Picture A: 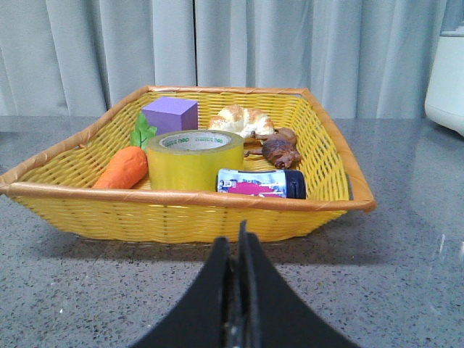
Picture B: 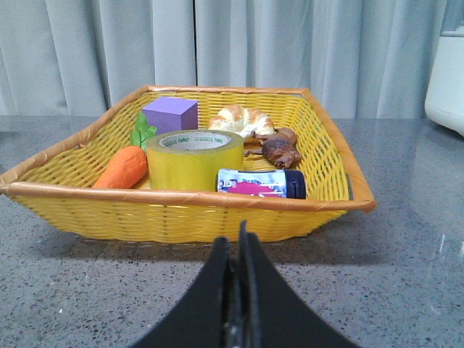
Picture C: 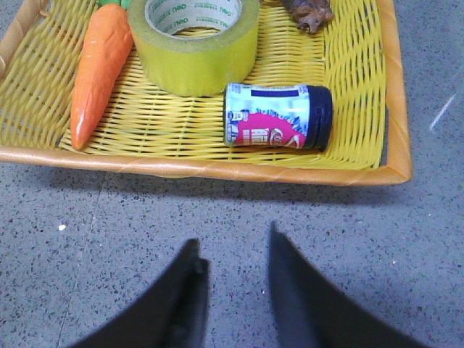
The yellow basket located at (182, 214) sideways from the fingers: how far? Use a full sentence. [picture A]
I need to move sideways to line up with the yellow basket located at (182, 214), and the move is 40 millimetres left.
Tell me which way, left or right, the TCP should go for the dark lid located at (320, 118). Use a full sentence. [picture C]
The dark lid located at (320, 118) is positioned to the gripper's right.
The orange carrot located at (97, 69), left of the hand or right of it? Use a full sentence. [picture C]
Relative to the gripper, the orange carrot located at (97, 69) is on the left.
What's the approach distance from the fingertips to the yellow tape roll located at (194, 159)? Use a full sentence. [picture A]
Only counting the approach direction, the yellow tape roll located at (194, 159) is forward of the fingertip plane by 240 millimetres.
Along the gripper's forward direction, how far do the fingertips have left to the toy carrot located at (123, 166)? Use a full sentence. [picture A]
Counting only the direction the gripper points, the toy carrot located at (123, 166) is ahead of the jaw tips by 263 millimetres.
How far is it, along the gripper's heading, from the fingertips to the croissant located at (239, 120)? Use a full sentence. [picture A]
The forward offset of the croissant located at (239, 120) from the gripper's fingertips along the gripper's pointing direction is 403 millimetres.
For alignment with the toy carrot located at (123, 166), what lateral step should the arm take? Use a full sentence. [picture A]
The TCP must translate sideways to align with the toy carrot located at (123, 166), by 120 millimetres left.
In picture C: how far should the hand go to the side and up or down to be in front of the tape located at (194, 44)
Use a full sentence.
The lateral and vertical move bringing the gripper in line with the tape located at (194, 44) is 32 millimetres left and 61 millimetres up.
